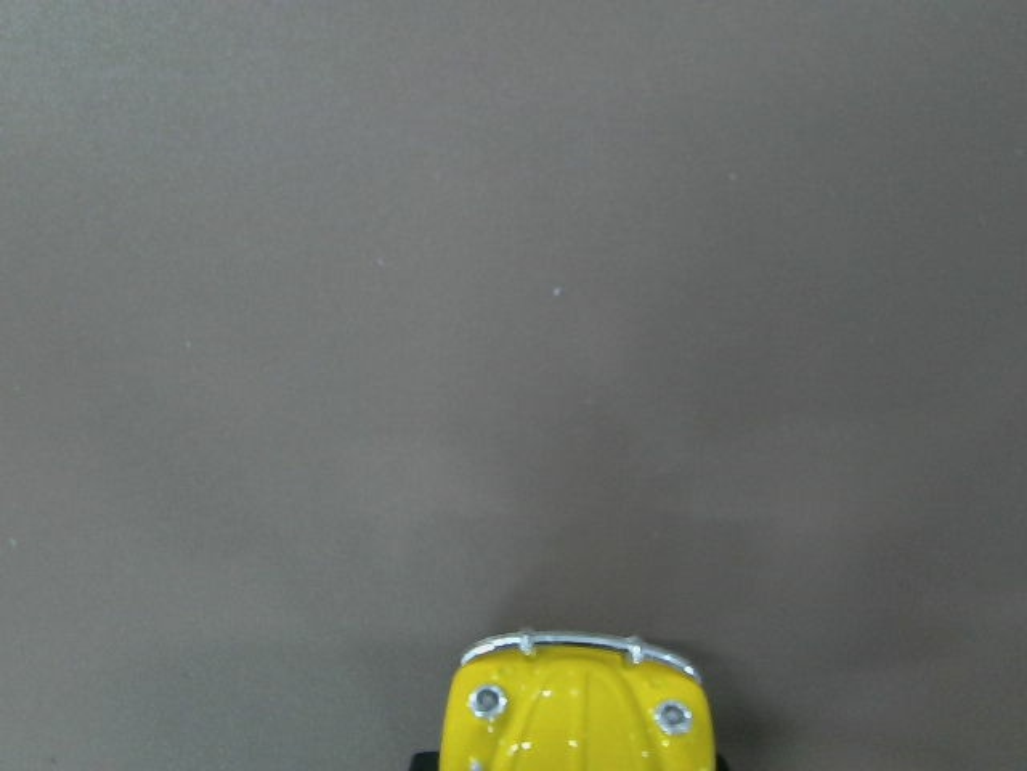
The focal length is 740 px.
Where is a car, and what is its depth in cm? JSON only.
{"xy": [539, 699], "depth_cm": 12.6}
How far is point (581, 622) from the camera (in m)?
0.155
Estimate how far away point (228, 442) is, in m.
0.157
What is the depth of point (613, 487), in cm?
15.1
